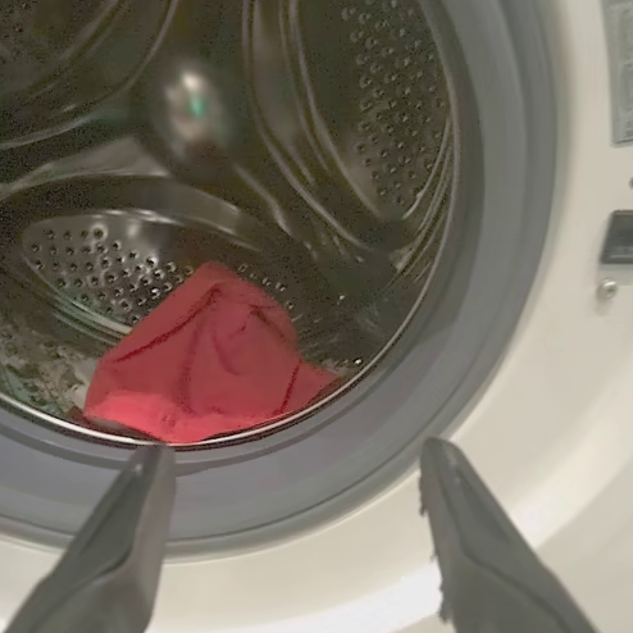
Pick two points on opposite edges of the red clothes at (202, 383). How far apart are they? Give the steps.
Physical span ~ 13.1 cm
Endpoints: (146, 436), (285, 309)
Span in pixels = sqrt((285 - 146)**2 + (436 - 309)**2) = 188 px
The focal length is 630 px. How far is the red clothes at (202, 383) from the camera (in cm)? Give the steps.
Depth = focal length * physical span / span in pixels = 630 * 13.1 / 188 = 43.9 cm
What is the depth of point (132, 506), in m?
0.09
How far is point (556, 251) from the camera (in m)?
0.26
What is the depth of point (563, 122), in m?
0.23
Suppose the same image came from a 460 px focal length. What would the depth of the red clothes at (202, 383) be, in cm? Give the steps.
Depth = focal length * physical span / span in pixels = 460 * 13.1 / 188 = 32.1 cm
